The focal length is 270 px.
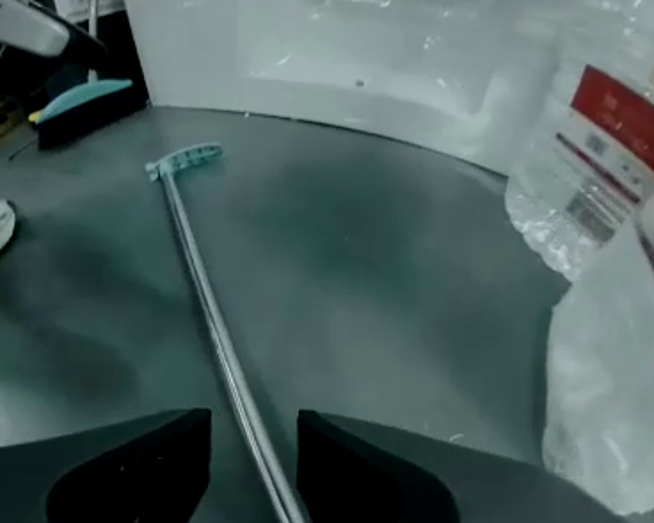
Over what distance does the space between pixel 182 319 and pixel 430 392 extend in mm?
234

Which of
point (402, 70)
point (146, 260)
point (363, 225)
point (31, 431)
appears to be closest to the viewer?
point (31, 431)

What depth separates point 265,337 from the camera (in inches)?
8.91

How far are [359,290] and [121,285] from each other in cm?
25.4

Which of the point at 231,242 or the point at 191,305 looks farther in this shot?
the point at 231,242

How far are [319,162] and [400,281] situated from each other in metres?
0.245

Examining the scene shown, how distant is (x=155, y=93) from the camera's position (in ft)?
1.722

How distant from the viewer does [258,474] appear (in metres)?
0.154

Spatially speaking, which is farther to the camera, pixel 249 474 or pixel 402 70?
pixel 402 70

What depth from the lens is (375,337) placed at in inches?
9.71

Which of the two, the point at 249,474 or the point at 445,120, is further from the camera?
the point at 445,120

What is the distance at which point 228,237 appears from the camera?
0.296 metres

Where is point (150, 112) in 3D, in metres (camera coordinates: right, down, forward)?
(-0.417, -0.390, 0.527)

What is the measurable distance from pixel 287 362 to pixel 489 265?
0.278 meters

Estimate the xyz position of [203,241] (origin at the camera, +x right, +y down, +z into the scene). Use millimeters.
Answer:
(-141, -26, 286)

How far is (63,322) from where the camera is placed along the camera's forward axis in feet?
0.595

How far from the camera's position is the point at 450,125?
48.3cm

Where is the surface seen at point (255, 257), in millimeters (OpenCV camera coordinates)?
(-78, -6, 284)

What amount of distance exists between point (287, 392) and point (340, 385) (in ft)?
0.146

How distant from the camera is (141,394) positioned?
6.56 inches

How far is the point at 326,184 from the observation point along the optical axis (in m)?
0.394

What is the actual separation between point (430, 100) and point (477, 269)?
32.7 cm

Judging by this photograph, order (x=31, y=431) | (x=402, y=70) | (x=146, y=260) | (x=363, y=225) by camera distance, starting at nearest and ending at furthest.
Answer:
(x=31, y=431), (x=146, y=260), (x=363, y=225), (x=402, y=70)
